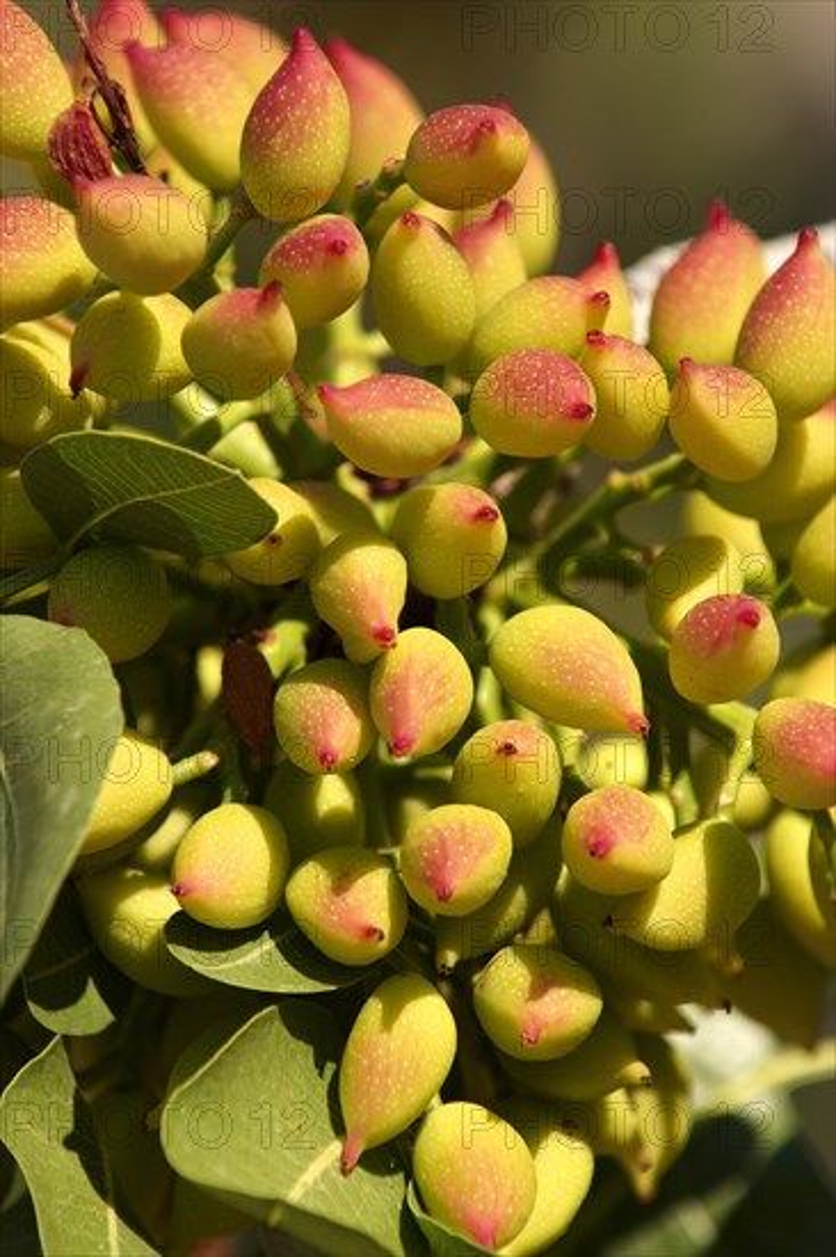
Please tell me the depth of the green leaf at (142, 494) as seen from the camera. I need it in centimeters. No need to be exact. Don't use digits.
thirty centimetres
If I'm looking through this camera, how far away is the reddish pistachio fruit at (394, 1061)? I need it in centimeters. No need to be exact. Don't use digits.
twenty-nine centimetres
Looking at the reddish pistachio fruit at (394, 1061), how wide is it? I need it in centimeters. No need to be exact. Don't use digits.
one centimetre
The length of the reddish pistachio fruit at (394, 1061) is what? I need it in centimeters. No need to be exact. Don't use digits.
two centimetres
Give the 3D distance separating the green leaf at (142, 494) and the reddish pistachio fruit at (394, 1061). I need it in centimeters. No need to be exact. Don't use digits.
seven centimetres
